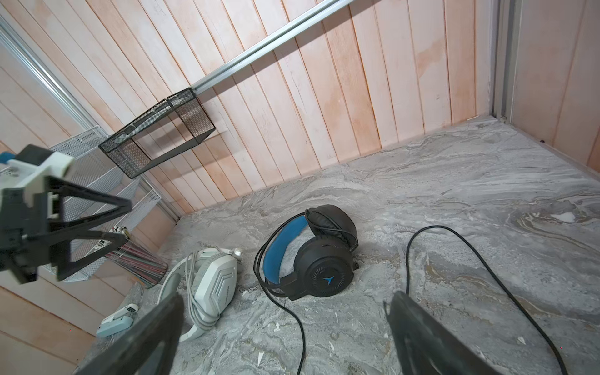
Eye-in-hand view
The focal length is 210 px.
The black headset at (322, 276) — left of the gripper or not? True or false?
False.
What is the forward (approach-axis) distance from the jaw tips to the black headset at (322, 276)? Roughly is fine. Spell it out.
Seventeen centimetres.
